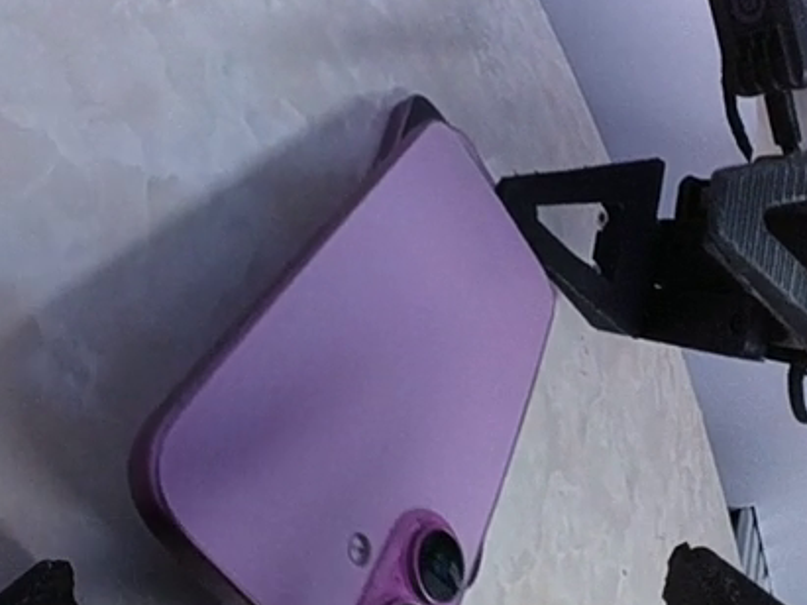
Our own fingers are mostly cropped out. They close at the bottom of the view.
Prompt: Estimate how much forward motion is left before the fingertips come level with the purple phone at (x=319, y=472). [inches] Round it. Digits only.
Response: 1

